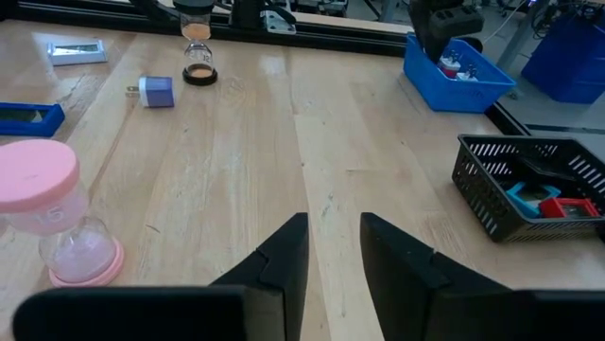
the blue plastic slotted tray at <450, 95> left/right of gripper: right
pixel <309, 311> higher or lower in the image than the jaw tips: lower
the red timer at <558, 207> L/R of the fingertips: right
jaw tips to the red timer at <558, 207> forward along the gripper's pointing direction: 16.4 cm
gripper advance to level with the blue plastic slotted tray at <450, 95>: 34.5 cm
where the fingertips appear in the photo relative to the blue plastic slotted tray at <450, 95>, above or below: below
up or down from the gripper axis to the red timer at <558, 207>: down
